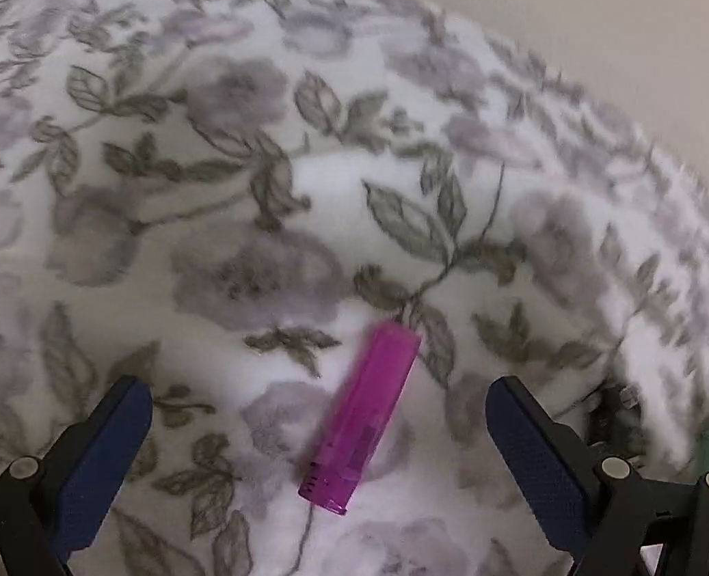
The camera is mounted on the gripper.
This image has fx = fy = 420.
Looking through the camera, the floral blanket seen at column 216, row 175 is about 19 centimetres away.
The nearer to the camera, of the surface at column 444, row 262 and the surface at column 513, row 494, is the surface at column 513, row 494.
Along the camera's viewing axis, the translucent purple lighter seen at column 362, row 418 is 16 centimetres out.
Measured in 3D, the distance from the translucent purple lighter seen at column 362, row 418 to the floral blanket seen at column 216, row 175 is 13 centimetres.
